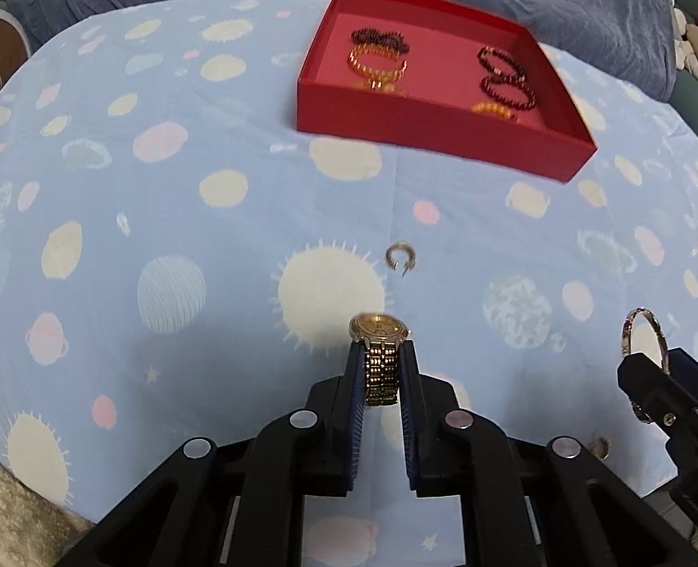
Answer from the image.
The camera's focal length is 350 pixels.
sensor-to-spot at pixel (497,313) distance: 8.1 inches
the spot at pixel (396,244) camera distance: 8.6 inches
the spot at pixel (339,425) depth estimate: 3.1 inches
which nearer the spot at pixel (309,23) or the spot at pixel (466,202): the spot at pixel (466,202)
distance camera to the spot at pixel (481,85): 12.0 inches
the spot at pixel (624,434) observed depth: 6.9 inches
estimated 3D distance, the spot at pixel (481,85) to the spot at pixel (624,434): 13.8 inches
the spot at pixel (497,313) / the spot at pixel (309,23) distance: 14.7 inches
